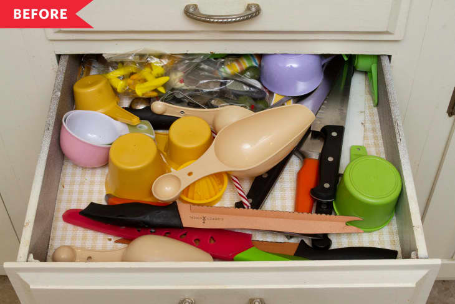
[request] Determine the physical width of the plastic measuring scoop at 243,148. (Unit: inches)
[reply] Roughly 2.7 in.
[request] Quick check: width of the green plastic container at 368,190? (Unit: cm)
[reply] Roughly 7.4 cm.
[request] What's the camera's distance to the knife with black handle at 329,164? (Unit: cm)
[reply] Roughly 88.1 cm.
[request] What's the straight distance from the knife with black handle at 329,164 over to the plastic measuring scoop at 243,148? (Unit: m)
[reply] Roughly 0.106 m.
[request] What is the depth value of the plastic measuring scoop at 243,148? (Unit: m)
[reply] Roughly 0.884 m.
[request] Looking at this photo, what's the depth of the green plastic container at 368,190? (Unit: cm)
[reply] Roughly 82.8 cm.
